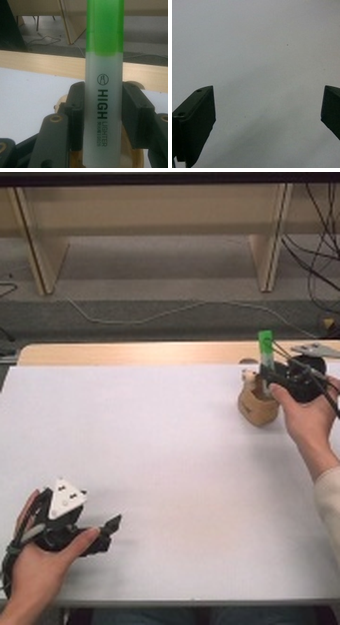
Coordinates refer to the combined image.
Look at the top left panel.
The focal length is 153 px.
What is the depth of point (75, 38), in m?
1.81
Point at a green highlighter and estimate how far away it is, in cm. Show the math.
Position in the image: (103, 87)
Edges: (84, 83), (121, 84)
Size in pixels = sqrt((121 - 84)^2 + (84 - 83)^2) = 37 px
Real size ≈ 2.1 cm
Depth = focal length * real size / size in pixels = 153 * 2.1 / 37 = 8.7 cm
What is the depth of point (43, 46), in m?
1.82
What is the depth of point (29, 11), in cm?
168.4
